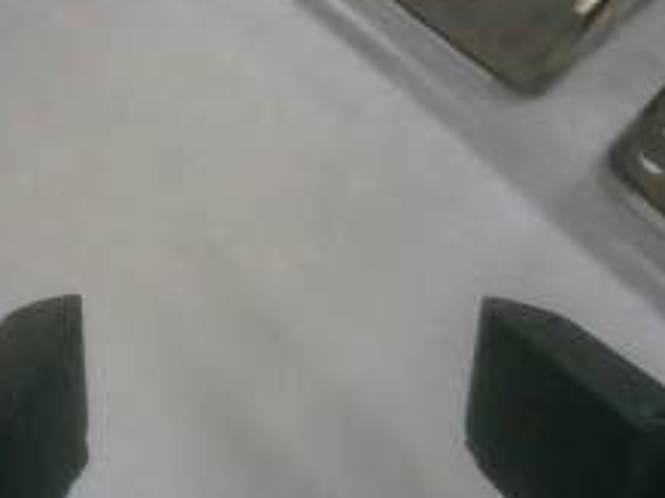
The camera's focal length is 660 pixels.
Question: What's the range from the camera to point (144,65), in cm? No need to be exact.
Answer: 21 centimeters

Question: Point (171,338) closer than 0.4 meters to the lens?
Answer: yes

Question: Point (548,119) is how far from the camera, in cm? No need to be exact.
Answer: 22 centimeters

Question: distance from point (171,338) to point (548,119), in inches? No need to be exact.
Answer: 5 inches

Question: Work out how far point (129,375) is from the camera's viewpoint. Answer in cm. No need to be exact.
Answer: 17 centimeters

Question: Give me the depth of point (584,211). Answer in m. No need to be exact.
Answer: 0.21 meters

